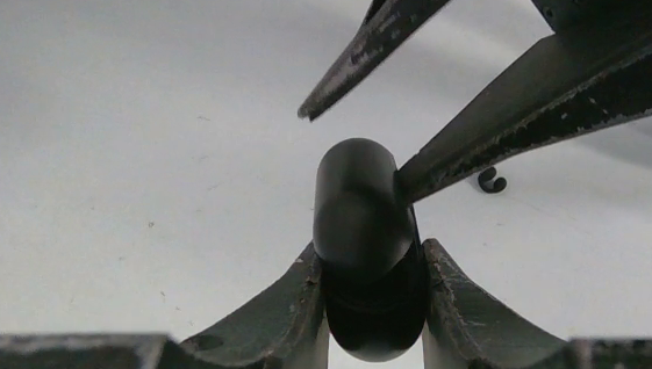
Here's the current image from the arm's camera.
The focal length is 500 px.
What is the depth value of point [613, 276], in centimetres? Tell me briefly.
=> From the lens, point [613, 276] is about 42.5 cm away.
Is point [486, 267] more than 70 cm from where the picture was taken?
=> no
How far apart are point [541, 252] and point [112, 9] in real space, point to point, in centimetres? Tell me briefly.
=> The distance separating point [541, 252] and point [112, 9] is roughly 45.9 cm.
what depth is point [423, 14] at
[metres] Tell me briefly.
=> The estimated depth of point [423, 14] from the camera is 0.108 m.
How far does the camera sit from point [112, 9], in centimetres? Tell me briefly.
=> Seen from the camera, point [112, 9] lies at a depth of 49.9 cm.
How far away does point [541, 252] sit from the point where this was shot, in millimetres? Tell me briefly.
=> Seen from the camera, point [541, 252] lies at a depth of 429 mm.
